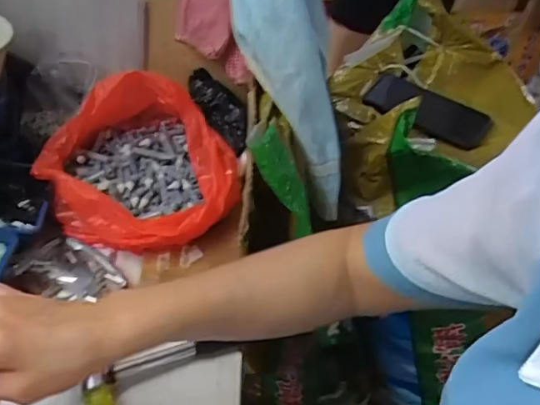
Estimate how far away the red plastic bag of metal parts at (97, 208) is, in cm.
60.0
